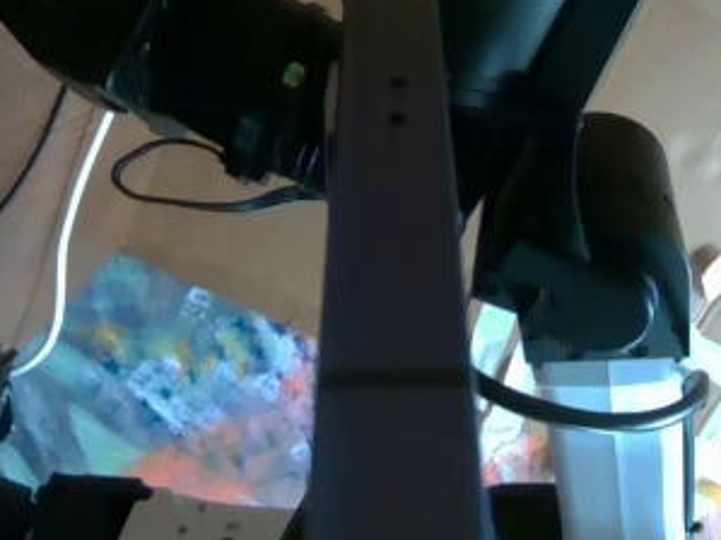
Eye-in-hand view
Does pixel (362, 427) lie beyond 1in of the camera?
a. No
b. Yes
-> b
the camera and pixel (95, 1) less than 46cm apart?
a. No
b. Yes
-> b
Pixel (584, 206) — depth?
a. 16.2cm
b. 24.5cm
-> b
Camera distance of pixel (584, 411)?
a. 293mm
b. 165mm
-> a
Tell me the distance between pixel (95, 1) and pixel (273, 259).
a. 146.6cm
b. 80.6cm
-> b
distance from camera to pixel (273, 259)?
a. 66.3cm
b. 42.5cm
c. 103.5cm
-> c
